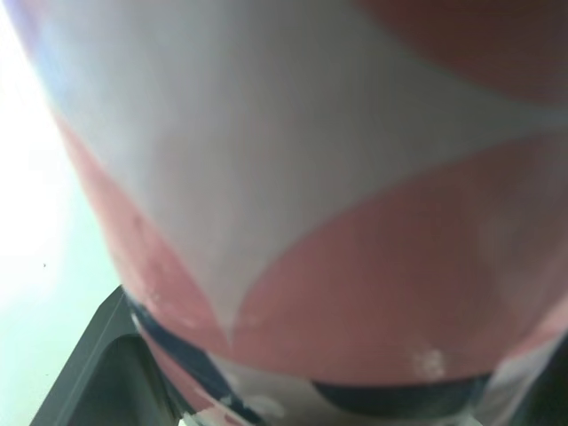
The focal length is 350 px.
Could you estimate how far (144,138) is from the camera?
0.109m

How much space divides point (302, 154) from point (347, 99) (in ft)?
0.092

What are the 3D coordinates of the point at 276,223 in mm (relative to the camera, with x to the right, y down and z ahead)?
(-2, 3, 99)

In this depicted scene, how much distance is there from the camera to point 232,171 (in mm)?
102

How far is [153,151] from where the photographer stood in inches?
4.23

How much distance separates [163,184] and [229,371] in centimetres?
5.7

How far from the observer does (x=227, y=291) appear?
9.2cm

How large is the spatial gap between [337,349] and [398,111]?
8.6cm

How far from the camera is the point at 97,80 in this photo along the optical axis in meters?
0.120

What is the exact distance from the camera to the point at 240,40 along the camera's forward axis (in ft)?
0.398

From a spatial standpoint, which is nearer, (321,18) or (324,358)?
(324,358)

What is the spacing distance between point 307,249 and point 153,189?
0.165ft

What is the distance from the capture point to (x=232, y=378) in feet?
0.300

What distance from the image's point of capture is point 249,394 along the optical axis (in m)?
0.090

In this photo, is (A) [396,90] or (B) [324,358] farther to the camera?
(A) [396,90]

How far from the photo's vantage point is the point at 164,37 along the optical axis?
0.400 ft

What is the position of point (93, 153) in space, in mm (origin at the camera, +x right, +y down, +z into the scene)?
(-64, -20, 116)

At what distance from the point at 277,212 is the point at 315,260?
0.057ft

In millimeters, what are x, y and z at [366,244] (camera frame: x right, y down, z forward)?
(23, 9, 98)
